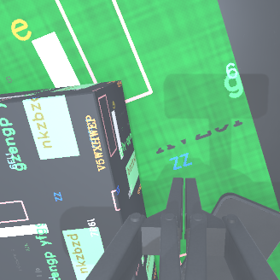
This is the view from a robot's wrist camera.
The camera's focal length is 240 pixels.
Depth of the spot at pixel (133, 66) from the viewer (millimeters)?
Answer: 198 mm
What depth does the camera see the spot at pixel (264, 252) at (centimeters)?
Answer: 23 cm
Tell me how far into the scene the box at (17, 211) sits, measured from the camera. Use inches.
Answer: 7 in
